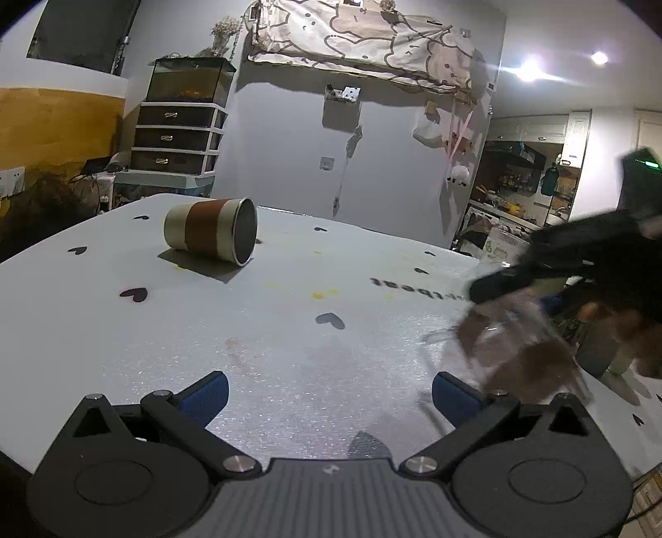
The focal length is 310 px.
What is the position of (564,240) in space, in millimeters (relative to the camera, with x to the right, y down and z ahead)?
(138, -36, 141)

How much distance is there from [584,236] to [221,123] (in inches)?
50.15

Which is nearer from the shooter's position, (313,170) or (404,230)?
(313,170)

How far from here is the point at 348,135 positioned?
113.0cm

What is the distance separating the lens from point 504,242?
0.34 meters

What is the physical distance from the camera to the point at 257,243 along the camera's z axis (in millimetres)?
442

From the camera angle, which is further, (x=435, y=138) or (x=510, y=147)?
(x=510, y=147)

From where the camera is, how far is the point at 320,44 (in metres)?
0.91

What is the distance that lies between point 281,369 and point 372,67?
125.2 centimetres

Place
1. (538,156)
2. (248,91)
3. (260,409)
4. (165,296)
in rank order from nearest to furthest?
(260,409) < (165,296) < (248,91) < (538,156)

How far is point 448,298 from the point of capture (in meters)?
0.43

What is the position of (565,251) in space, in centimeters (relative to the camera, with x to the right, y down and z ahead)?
(13.8, -2.9, 14.1)

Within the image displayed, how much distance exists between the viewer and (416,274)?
49.2 cm

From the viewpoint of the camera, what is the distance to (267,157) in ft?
3.79

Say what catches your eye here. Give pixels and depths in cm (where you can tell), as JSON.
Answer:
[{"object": "white table", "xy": [290, 331], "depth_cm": 25.6}, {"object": "brown band", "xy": [211, 235]}]

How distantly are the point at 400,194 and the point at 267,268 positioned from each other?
1.04 metres

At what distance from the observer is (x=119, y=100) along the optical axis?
91.3 cm

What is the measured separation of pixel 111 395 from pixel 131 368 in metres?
0.03
